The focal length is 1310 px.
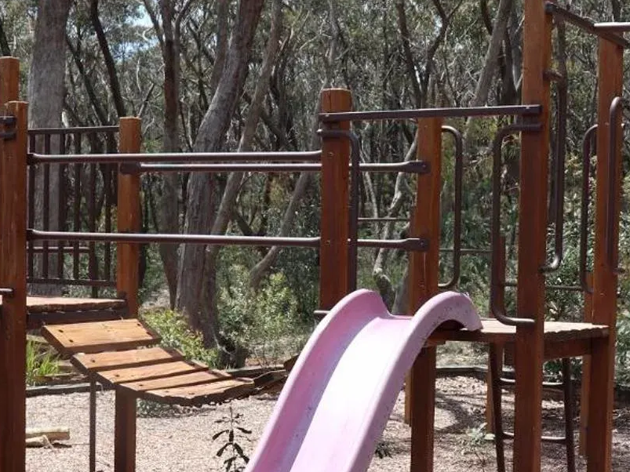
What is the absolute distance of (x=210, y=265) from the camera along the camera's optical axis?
47.2 ft

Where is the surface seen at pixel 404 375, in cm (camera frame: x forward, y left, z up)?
(490, -34, -52)

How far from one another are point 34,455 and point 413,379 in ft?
12.8

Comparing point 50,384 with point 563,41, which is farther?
point 50,384

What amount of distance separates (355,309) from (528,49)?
1268 mm

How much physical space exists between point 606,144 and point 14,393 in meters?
3.14

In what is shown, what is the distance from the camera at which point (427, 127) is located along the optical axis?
21.8 ft

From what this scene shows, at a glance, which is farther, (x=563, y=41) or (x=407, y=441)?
(x=407, y=441)

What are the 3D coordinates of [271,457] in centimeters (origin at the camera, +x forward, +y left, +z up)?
(472, 16, -80)

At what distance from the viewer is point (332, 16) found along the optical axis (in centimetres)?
3000

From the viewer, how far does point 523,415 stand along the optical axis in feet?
17.5

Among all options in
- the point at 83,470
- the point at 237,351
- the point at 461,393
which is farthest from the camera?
the point at 237,351

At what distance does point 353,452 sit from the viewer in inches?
180

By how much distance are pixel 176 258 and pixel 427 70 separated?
10485 millimetres

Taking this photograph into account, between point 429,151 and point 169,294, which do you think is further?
point 169,294

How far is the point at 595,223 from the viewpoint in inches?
242

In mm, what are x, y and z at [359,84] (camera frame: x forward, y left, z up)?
(36947, -1259, 4234)

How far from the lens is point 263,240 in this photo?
5.81 metres

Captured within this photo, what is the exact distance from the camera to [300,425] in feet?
15.9

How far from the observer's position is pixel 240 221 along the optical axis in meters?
31.0

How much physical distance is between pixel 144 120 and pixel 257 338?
23.3m

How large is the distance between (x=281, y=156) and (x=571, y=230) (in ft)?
29.0

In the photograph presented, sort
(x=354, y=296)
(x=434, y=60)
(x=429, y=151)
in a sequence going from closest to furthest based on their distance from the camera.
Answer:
(x=354, y=296) → (x=429, y=151) → (x=434, y=60)
